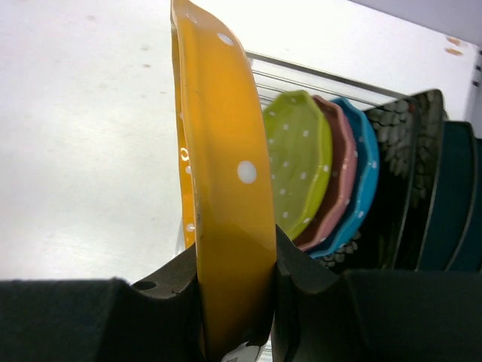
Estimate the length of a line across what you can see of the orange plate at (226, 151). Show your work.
Physical size ≈ 2.4 cm
Edge pixels: (191, 176), (269, 168)
Size in the image = sqrt((269 - 191)^2 + (176 - 168)^2) = 78 px
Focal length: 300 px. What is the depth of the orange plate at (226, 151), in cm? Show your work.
Depth = focal length * physical size / size in the image = 300 * 2.4 / 78 = 9.2 cm
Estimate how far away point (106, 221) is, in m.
0.428
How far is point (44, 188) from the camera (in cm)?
42.0
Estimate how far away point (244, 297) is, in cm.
9.0
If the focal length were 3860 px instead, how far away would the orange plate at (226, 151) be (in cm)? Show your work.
Depth = focal length * physical size / size in the image = 3860 * 2.4 / 78 = 118.8 cm
